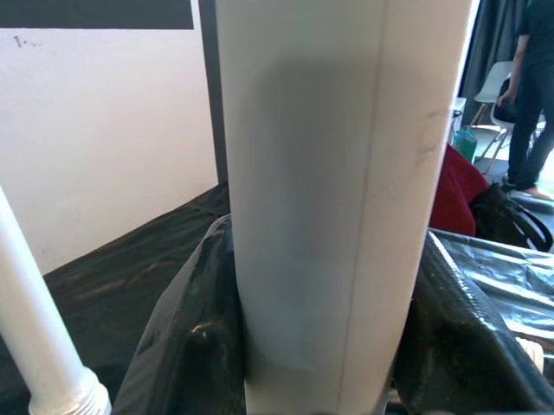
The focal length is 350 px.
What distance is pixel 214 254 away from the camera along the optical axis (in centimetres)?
7.0

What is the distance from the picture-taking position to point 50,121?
50.5 centimetres

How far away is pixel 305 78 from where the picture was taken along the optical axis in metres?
0.050

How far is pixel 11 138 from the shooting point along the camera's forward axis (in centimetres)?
46.6

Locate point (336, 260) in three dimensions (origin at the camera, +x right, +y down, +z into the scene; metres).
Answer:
(0.008, 0.008, 0.055)

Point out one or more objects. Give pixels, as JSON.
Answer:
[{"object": "white chair", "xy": [492, 86]}]

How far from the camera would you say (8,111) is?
460 millimetres

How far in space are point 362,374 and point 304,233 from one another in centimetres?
3.1

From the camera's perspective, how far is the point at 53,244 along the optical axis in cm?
51.7

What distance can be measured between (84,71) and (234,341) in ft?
2.008

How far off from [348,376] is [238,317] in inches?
0.89

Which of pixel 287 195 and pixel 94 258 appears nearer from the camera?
pixel 287 195

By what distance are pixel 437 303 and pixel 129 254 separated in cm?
63.6

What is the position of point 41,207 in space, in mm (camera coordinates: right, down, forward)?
(-342, 1, 496)

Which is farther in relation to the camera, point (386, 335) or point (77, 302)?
point (77, 302)

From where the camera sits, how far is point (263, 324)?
0.063m

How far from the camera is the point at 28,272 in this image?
0.819 ft
